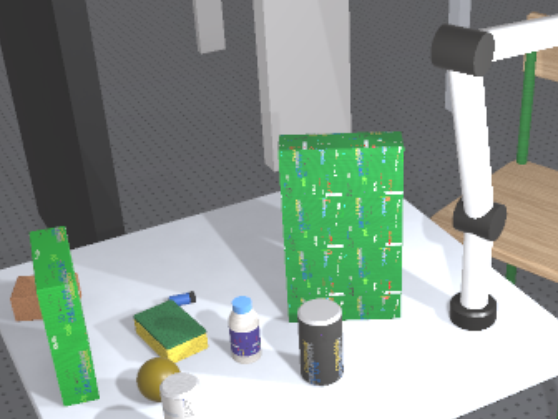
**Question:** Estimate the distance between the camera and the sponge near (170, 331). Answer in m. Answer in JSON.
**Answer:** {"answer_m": 1.54}

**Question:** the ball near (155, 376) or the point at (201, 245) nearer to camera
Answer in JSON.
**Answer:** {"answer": "ball near (155, 376)"}

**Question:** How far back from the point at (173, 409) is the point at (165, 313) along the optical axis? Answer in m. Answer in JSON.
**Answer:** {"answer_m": 0.32}

